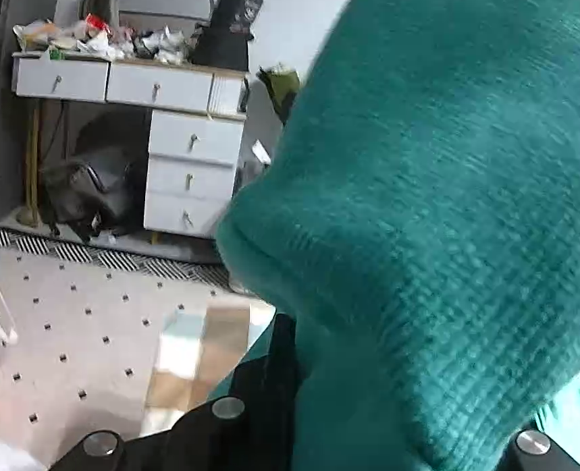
Given the spot at pixel (275, 48) and the spot at pixel (182, 393), return the one farther from the camera. Answer: The spot at pixel (275, 48).
Determine the distance from the spot at pixel (150, 29) to the spot at pixel (275, 48). Answer: About 54 centimetres.
Let me check the distance from the spot at pixel (182, 393) to the spot at pixel (104, 297). Answer: About 100 centimetres.
Calculate the distance from the spot at pixel (275, 101) to the spot at pixel (197, 121). Answer: About 34 centimetres.
Judge whether the spot at pixel (150, 29) lies more than 360 centimetres away from the camera. Answer: No.
